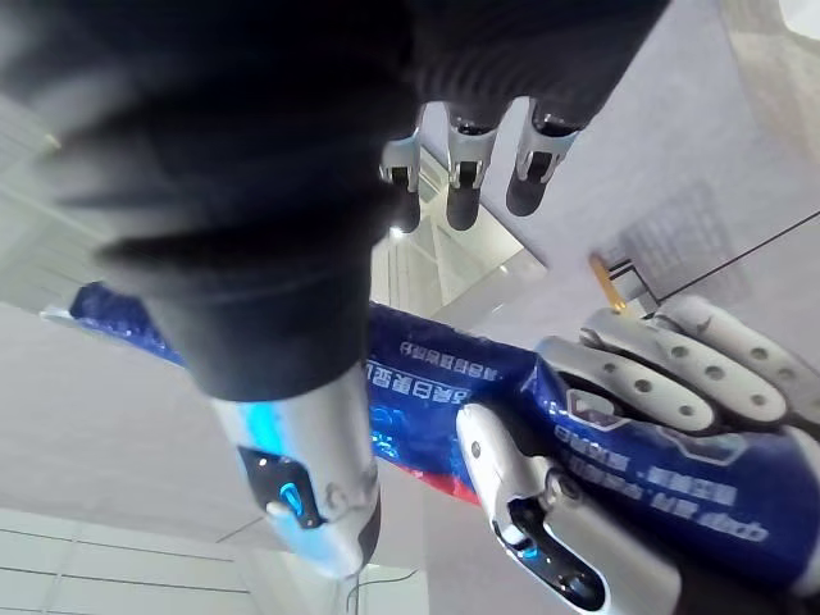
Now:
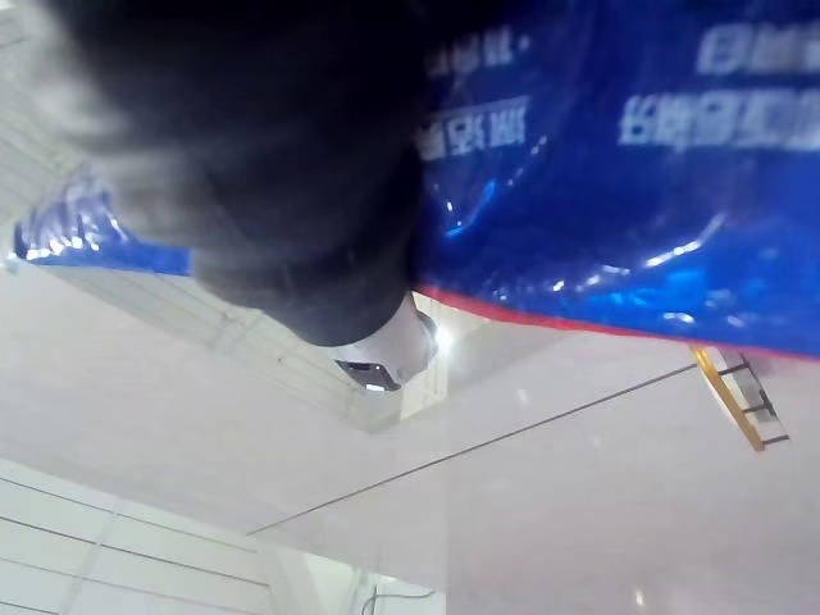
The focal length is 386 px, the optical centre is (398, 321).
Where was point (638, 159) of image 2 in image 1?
moved
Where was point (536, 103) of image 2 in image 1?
moved
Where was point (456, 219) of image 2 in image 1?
moved
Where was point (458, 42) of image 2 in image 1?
moved
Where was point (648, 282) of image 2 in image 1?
moved
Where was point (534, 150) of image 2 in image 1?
moved
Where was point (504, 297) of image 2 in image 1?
moved
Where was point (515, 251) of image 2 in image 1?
moved
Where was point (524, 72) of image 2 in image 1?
moved
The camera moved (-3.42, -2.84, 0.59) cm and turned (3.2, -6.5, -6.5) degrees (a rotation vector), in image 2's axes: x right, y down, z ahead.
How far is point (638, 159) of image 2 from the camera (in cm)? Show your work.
In image 1: it moved, so can't triangulate
Depth by eye ≈ 5.4 cm
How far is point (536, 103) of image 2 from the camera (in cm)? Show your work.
In image 1: it moved, so can't triangulate
Depth by eye ≈ 6.1 cm
